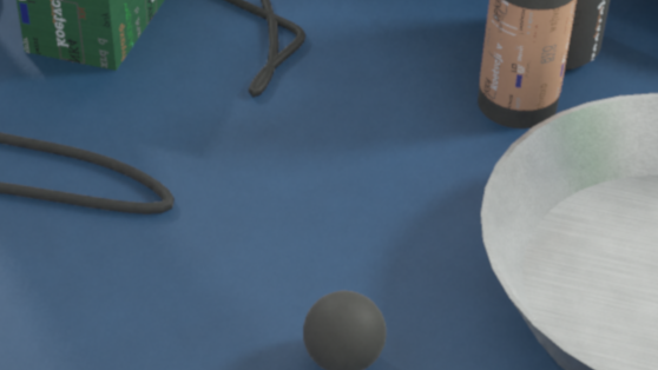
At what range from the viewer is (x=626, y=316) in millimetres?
730

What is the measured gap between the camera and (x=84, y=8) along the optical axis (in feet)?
2.81

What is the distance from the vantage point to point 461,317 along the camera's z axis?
732mm

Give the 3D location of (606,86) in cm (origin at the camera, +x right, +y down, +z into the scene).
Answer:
(18.2, -6.4, 88.5)

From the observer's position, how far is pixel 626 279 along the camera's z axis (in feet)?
2.46

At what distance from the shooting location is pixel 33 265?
2.471 ft

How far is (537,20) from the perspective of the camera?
2.609ft

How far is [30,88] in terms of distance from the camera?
0.87m

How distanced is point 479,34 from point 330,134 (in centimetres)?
14.9

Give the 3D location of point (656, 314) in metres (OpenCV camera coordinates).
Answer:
(0.177, 0.070, 0.731)

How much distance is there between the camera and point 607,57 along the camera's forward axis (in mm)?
909
